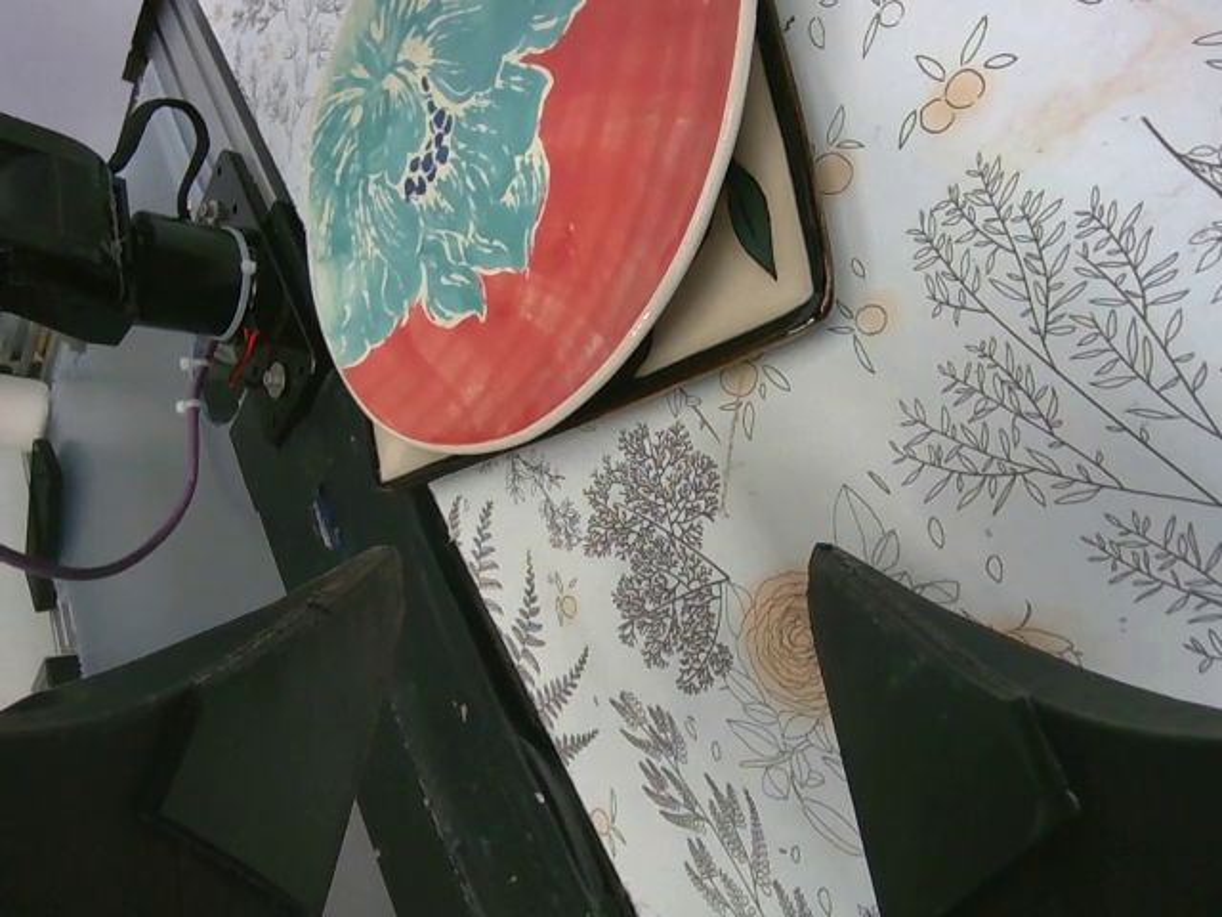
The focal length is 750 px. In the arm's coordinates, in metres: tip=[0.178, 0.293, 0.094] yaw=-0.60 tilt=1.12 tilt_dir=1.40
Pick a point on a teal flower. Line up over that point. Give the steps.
Teal flower: at (426, 157)
Going straight down, the gripper lands at: (796, 554)
Offset right in the picture ≈ -0.140 m
Offset up in the picture ≈ 0.153 m
Picture right, in the arm's axes = (cos(yaw), sin(yaw)) = (cos(-0.60), sin(-0.60)) = (0.825, -0.565)
Picture up, in the arm's axes = (-sin(yaw), cos(yaw)) = (0.565, 0.825)
Move = offset right × picture right + offset up × picture up = -0.140 × (0.825, -0.565) + 0.153 × (0.565, 0.825) = (-0.029, 0.205) m
Target = tip + move = (0.178, 0.293) + (-0.029, 0.205) = (0.149, 0.498) m
Distance to move = √((-0.029)² + 0.205²) = 0.207 m
Lined up before moving (within 0.02 m)? 0.207 ≥ 0.02, so no
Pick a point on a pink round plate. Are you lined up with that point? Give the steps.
Pink round plate: at (520, 157)
Going straight down, the gripper lands at: (796, 554)
Offset right in the picture ≈ -0.086 m
Offset up in the picture ≈ 0.134 m
Picture right, in the arm's axes = (cos(yaw), sin(yaw)) = (cos(-0.60), sin(-0.60)) = (0.825, -0.565)
Picture up, in the arm's axes = (-sin(yaw), cos(yaw)) = (0.565, 0.825)
Move = offset right × picture right + offset up × picture up = -0.086 × (0.825, -0.565) + 0.134 × (0.565, 0.825) = (0.005, 0.159) m
Target = tip + move = (0.178, 0.293) + (0.005, 0.159) = (0.183, 0.452) m
Distance to move = √(0.005² + 0.159²) = 0.159 m
Lined up (within 0.02 m)? 0.159 ≥ 0.02, so no
